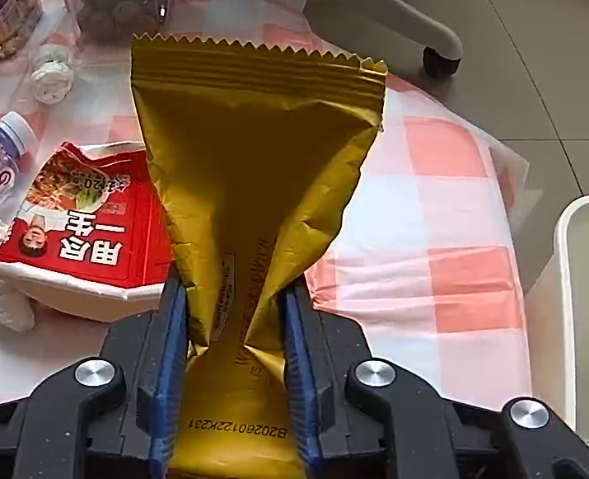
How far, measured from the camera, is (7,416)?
7.4cm

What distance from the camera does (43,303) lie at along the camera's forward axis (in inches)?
10.49

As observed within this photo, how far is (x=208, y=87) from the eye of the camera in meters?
0.109

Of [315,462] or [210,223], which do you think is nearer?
[315,462]

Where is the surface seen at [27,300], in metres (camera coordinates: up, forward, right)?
(-0.040, 0.266, -0.153)

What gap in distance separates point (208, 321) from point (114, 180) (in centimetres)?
20.2

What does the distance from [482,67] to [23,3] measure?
719mm

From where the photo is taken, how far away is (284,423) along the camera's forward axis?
10.3 cm

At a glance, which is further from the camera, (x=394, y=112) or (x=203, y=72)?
(x=394, y=112)

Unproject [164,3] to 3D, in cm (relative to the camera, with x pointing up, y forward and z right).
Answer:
(21.3, 41.6, -11.7)

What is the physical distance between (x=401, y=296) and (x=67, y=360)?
194mm

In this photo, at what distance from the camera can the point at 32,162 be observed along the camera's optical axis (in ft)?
1.129

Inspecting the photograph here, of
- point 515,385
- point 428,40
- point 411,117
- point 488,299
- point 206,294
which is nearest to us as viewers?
point 206,294

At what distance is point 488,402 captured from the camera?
0.835 ft

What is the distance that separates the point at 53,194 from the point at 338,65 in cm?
21.8

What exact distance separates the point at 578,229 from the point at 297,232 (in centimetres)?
30.2

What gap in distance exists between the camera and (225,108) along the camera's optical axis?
111mm

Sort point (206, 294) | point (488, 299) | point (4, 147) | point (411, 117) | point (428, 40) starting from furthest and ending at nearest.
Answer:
point (428, 40), point (411, 117), point (4, 147), point (488, 299), point (206, 294)

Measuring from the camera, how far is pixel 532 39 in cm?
85.4

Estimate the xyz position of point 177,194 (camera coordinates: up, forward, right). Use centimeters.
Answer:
(1.0, 11.0, -2.6)

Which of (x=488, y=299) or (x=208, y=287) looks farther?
(x=488, y=299)

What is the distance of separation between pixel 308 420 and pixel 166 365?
2.6 cm

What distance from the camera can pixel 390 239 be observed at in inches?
12.21
